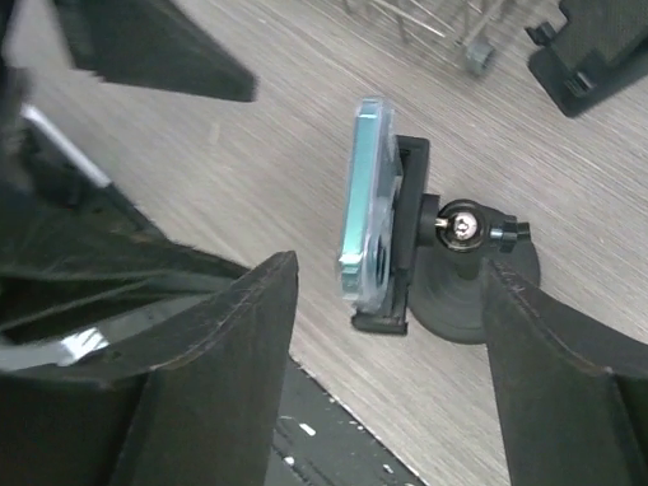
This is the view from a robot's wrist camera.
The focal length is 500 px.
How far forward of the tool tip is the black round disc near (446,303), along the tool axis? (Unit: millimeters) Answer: Approximately 113 millimeters.
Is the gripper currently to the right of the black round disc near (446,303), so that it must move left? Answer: Nope
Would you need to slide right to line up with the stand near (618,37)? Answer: Yep
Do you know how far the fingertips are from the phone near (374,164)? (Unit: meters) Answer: approx 0.039 meters
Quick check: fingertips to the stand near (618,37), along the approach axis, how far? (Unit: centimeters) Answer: Estimated 23.9 centimeters.
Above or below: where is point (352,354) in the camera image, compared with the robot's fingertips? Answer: In the camera image, point (352,354) is below the robot's fingertips.
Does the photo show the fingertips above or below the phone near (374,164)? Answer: In the photo, the fingertips are below the phone near (374,164).
